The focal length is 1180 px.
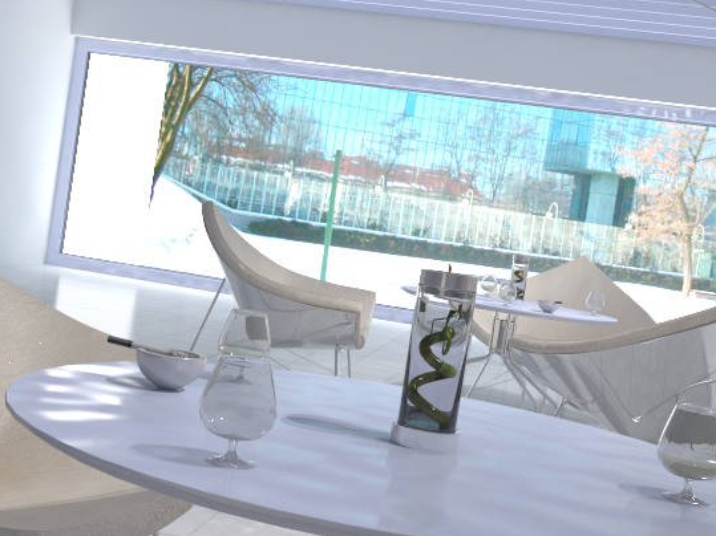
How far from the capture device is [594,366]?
11.7ft

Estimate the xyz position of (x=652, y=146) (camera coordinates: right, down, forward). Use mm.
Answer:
(2665, -1105, 10897)

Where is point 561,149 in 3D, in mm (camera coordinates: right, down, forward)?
(1869, -1100, 11031)

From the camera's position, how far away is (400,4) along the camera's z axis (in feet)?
29.8

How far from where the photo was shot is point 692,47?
9.11 m

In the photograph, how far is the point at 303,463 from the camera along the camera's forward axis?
1069 mm

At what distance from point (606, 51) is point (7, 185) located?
480 cm

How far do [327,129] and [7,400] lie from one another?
33.9 feet

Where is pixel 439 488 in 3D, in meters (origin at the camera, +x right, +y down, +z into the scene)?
(0.07, 0.20, 1.06)

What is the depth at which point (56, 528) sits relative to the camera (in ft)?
4.96

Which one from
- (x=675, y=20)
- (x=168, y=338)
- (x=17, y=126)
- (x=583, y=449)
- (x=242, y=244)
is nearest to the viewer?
(x=583, y=449)

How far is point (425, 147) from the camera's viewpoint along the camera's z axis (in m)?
11.2

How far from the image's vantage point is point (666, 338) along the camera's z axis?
3.45 metres

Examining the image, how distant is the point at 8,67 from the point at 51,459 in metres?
7.58

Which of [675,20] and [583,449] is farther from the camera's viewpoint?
[675,20]

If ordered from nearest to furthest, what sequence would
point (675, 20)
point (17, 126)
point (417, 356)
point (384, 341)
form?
1. point (417, 356)
2. point (384, 341)
3. point (675, 20)
4. point (17, 126)

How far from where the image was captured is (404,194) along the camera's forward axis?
37.0 feet

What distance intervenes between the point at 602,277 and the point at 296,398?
4481 millimetres

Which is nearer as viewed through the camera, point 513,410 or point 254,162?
point 513,410

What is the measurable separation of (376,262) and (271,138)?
1.59 meters

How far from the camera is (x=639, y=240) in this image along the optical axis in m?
10.9

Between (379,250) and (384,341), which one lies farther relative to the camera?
(379,250)

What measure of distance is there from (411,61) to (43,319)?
765cm
